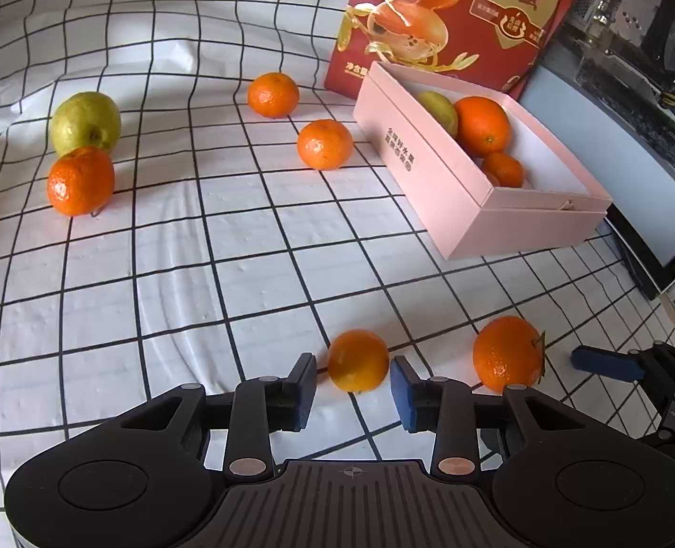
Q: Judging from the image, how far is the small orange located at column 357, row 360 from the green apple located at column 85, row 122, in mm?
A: 233
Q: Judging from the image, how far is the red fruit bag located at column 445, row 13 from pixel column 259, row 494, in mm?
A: 401
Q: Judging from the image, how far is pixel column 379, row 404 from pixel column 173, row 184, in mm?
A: 195
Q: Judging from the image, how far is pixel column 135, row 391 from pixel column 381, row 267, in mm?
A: 159
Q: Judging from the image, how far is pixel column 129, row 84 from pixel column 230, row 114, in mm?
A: 105
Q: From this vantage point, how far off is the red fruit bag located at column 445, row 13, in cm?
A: 28.0
